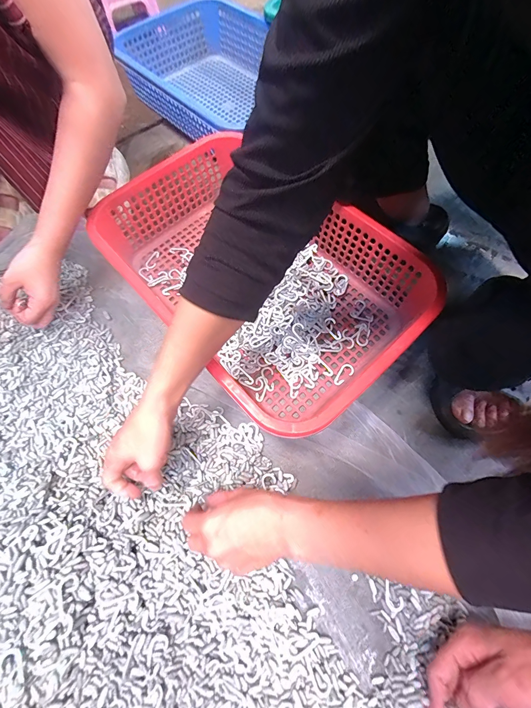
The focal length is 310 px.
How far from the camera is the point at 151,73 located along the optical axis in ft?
2.394

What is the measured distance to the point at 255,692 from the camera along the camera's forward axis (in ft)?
1.013

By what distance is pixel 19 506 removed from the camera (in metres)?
0.328

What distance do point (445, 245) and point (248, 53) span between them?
643 mm

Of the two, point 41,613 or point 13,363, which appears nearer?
point 41,613

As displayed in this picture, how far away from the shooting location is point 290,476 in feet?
1.287

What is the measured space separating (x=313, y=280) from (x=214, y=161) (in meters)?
0.275

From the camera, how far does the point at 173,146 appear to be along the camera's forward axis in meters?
0.667

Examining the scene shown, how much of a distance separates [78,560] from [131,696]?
134 mm

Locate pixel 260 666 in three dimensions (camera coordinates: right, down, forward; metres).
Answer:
(-0.006, 0.324, 0.318)

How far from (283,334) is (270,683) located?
0.389 m

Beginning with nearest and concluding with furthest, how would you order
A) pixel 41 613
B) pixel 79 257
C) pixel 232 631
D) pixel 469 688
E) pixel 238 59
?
pixel 469 688
pixel 41 613
pixel 232 631
pixel 79 257
pixel 238 59

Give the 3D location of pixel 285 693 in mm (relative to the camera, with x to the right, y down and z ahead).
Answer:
(20, 341, 309)

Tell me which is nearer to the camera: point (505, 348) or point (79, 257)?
point (505, 348)

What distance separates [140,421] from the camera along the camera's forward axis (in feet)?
1.004

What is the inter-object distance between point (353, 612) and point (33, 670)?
314 millimetres

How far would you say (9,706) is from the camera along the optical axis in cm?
27.3

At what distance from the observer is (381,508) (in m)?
0.230

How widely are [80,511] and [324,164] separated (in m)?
0.416

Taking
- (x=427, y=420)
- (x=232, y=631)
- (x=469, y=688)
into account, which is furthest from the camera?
(x=427, y=420)

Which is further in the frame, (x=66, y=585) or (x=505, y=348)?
(x=505, y=348)

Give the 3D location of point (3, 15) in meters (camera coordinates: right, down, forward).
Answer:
(-0.236, -0.304, 0.276)

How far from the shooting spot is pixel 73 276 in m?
0.534
